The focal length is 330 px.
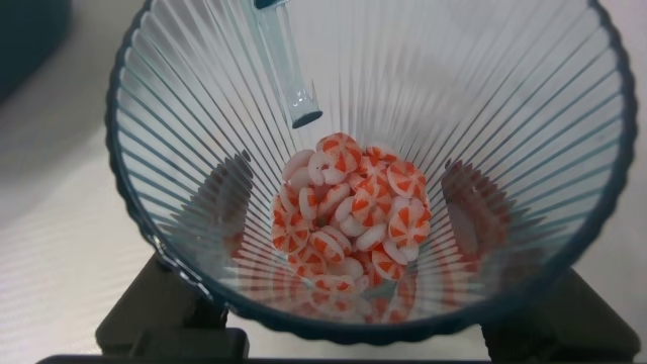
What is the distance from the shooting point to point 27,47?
0.191 meters

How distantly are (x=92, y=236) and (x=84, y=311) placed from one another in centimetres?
3.7

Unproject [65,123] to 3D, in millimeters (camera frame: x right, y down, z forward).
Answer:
(-154, -37, 195)

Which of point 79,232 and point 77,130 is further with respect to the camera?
point 77,130

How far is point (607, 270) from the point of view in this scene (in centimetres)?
14.0

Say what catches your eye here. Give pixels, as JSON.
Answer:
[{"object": "solid", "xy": [348, 214]}]

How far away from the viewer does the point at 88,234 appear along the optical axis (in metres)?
0.168

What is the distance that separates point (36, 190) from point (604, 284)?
0.284 meters

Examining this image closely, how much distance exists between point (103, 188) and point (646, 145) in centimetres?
27.7

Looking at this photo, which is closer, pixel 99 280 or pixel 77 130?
pixel 99 280

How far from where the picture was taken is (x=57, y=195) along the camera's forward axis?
7.00 inches

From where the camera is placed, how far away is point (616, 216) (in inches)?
5.80

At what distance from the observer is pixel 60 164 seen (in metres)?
0.185

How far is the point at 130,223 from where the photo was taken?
168mm

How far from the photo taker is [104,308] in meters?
0.154

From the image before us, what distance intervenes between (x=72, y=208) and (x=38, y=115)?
0.237ft

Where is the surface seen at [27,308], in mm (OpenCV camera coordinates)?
(-142, 59, 157)
